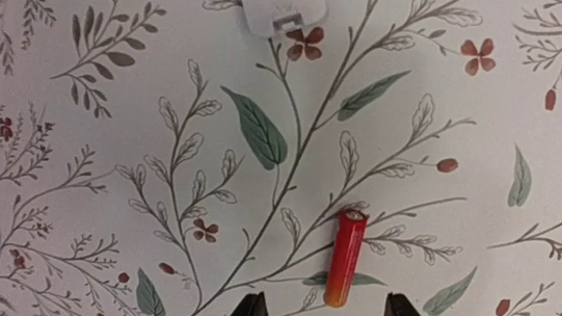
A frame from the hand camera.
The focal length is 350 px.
The red battery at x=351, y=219 is located 1.6in from the end effector's fingertips.
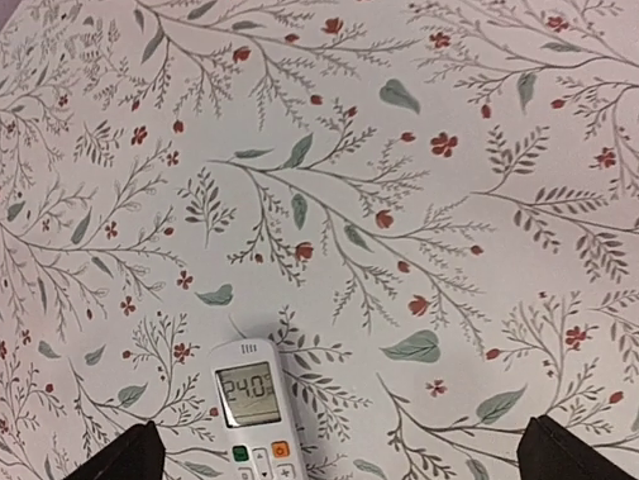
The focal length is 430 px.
The floral table cloth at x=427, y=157 is located 8.0in from the end effector's fingertips.
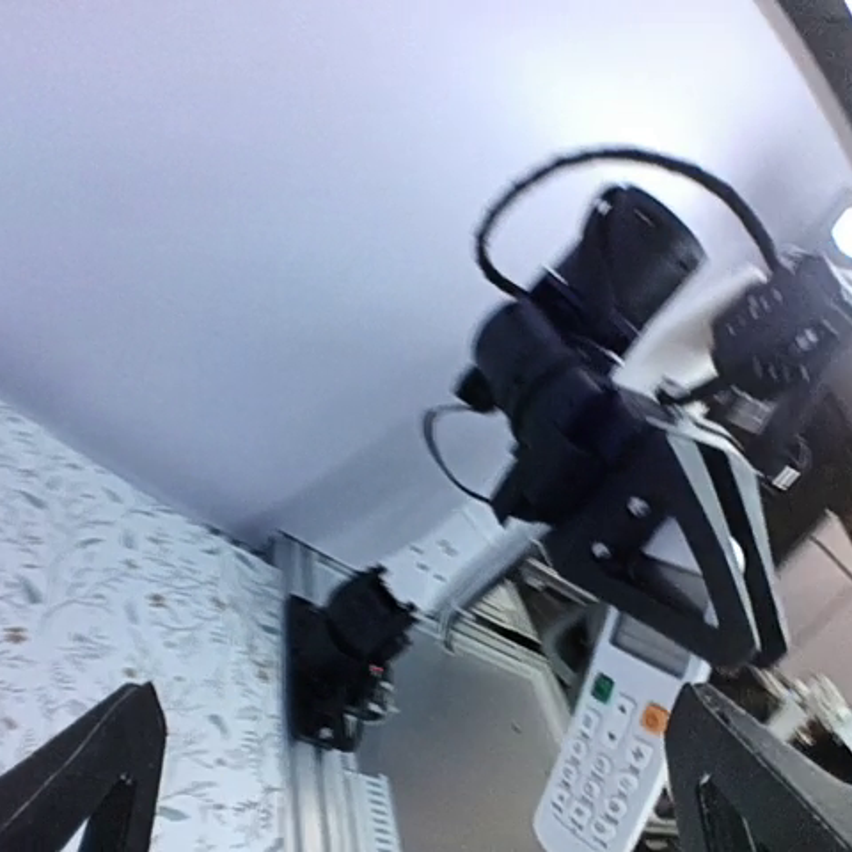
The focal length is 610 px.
The white remote control is located 5.6in from the end effector's fingertips.
